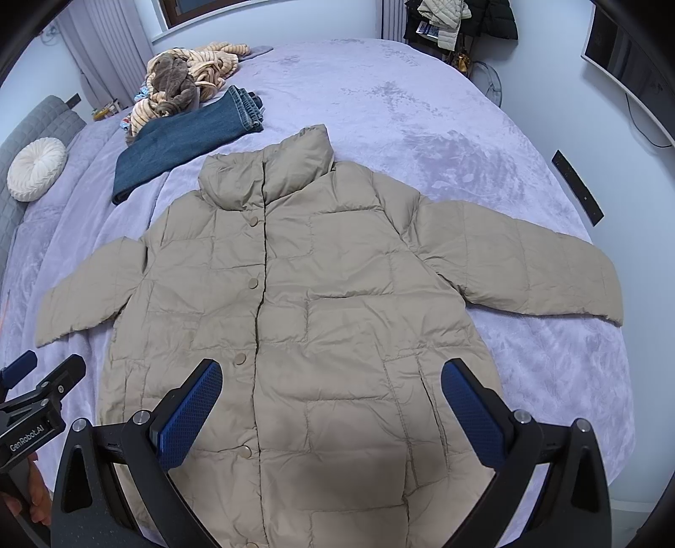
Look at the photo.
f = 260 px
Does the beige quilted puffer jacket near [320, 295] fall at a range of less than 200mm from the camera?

No.

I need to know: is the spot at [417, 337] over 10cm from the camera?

Yes.

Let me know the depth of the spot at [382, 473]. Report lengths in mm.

About 201mm from the camera.

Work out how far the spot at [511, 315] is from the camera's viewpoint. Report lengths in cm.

About 28.6cm from the camera.

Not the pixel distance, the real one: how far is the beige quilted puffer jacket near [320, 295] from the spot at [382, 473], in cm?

Around 21.1cm, point to point.

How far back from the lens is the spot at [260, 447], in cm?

I'd estimate 22.3cm.

